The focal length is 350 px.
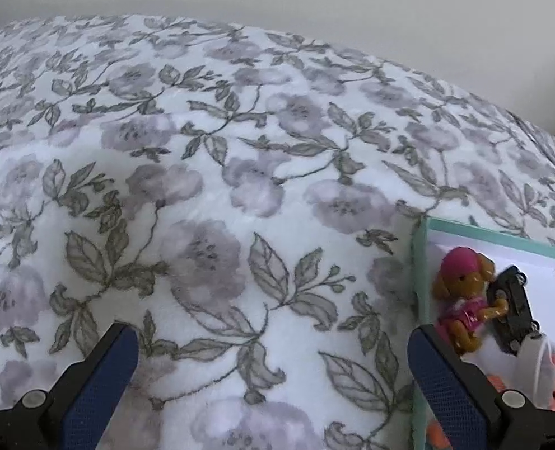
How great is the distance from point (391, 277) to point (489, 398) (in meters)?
0.19

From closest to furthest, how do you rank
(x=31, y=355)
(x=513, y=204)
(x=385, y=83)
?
1. (x=31, y=355)
2. (x=513, y=204)
3. (x=385, y=83)

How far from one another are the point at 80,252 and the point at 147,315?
0.08 metres

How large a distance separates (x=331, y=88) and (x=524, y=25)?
0.33 metres

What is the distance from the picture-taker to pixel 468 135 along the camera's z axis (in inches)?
14.68

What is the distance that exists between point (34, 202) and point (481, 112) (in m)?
0.55

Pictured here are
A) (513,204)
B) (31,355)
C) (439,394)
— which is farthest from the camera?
(513,204)

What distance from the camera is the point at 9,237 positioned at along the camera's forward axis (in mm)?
228

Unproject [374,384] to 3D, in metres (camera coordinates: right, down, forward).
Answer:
(0.065, 0.105, 0.204)

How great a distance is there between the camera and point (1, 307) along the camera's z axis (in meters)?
0.20

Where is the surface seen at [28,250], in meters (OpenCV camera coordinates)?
(-0.201, 0.020, 0.224)

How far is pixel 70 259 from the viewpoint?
0.23 m

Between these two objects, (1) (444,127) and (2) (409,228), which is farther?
(1) (444,127)

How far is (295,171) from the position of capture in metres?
0.30

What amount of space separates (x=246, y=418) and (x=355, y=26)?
50.1cm

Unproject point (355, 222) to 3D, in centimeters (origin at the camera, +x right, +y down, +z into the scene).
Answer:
(6.3, -0.2, 27.6)

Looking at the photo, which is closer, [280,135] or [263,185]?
[263,185]

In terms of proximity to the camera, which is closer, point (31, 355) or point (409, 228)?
point (31, 355)

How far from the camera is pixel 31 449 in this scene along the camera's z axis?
0.149 feet

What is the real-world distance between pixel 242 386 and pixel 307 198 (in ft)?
0.52

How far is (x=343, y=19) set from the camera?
1.427ft

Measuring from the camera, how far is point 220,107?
1.120 feet

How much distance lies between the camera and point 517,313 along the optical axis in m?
0.21
